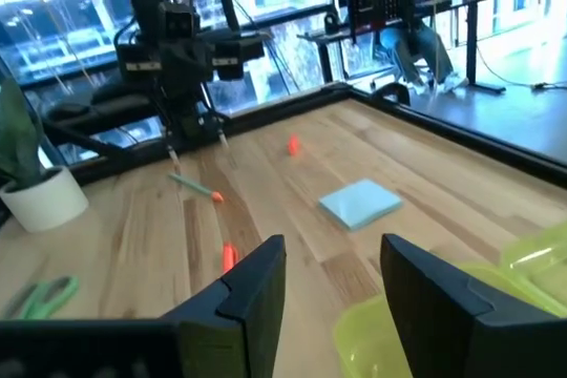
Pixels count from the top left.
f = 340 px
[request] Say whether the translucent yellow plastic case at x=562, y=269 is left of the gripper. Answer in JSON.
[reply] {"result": false}
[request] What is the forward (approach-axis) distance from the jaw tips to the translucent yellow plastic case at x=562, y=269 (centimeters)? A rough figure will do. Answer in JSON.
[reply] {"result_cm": 15}
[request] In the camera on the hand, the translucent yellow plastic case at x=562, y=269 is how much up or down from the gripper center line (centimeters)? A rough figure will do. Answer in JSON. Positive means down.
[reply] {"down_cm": 11}
